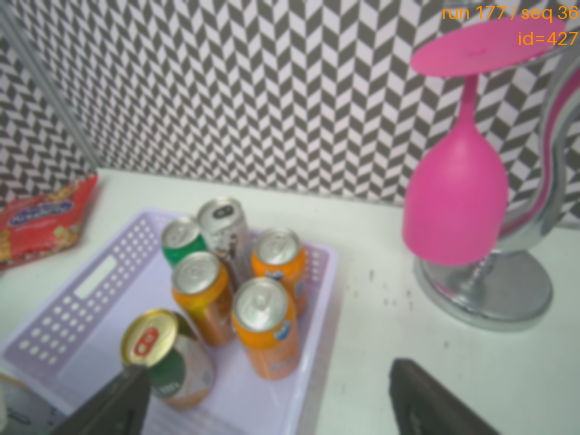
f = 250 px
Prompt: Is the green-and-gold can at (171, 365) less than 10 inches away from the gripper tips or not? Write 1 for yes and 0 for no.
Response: 1

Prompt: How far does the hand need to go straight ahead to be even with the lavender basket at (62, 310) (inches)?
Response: 7.6

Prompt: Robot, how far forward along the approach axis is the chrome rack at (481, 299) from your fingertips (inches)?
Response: 7.1

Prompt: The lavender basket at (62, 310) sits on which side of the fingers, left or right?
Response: left

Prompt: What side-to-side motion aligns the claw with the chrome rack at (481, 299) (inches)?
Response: right by 10.9

